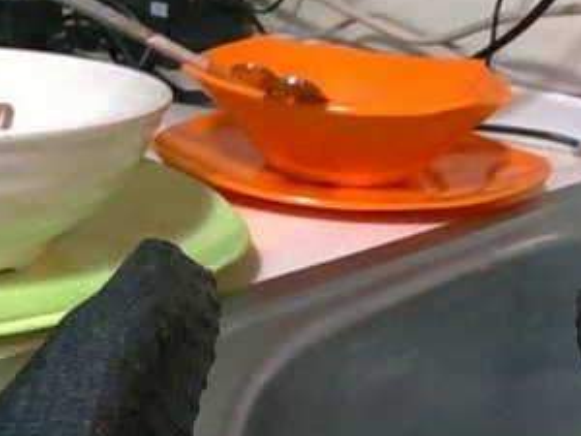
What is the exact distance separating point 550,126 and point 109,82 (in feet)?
1.137

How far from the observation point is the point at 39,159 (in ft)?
0.791

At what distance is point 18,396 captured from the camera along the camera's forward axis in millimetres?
68

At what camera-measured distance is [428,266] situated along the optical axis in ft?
1.127

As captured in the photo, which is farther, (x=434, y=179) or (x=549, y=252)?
(x=434, y=179)

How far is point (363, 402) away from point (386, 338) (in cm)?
2.7

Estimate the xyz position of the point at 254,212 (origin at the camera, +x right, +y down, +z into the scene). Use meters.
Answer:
(-0.017, -0.003, 0.392)

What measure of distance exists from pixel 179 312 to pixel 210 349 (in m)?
0.013

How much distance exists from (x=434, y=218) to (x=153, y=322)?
32.8 centimetres

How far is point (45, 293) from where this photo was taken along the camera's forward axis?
27.2 centimetres

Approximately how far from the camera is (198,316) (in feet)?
0.311

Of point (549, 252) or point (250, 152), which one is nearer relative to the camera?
point (549, 252)

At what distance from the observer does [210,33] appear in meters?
0.757

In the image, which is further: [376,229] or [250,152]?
[250,152]

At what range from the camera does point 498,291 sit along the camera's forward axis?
36.7 centimetres

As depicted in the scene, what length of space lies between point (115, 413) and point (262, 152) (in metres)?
0.367

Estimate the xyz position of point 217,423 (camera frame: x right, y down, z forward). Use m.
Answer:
(-0.020, 0.059, 0.224)

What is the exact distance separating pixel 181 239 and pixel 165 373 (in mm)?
248

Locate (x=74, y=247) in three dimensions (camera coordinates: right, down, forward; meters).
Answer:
(-0.085, 0.011, 0.316)

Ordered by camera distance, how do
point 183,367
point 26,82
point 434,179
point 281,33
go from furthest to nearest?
point 281,33 → point 434,179 → point 26,82 → point 183,367

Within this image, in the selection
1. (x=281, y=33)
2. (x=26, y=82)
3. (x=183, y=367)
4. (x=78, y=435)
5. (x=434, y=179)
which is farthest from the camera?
(x=281, y=33)

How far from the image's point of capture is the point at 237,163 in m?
0.448

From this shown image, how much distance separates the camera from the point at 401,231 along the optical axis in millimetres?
382
